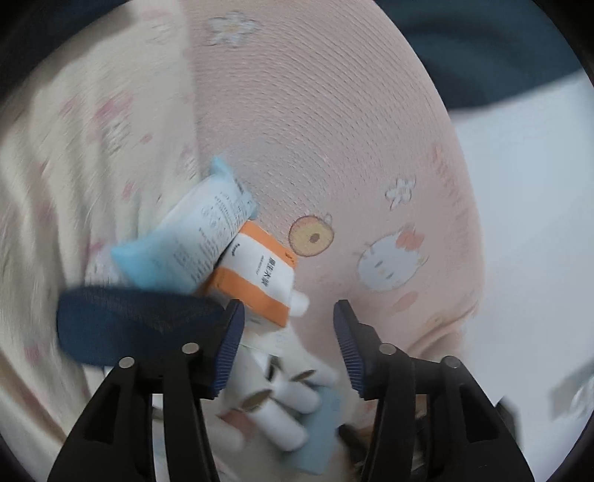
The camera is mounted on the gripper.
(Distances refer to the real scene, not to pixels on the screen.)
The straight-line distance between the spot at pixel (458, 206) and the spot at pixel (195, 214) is 17.1in.
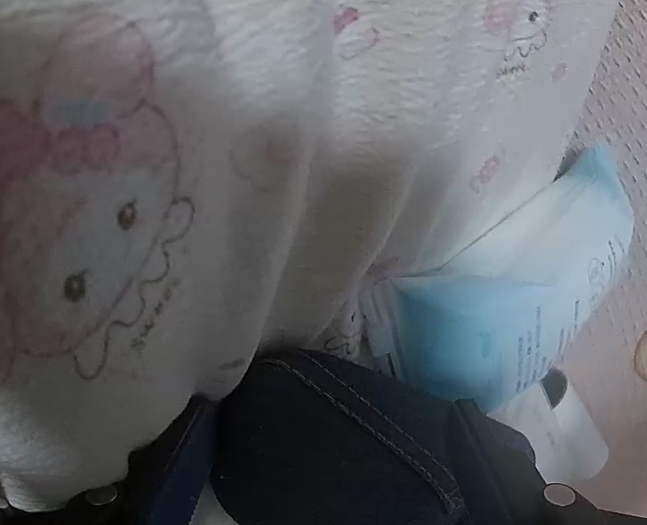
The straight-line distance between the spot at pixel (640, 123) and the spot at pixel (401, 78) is 7.1in.
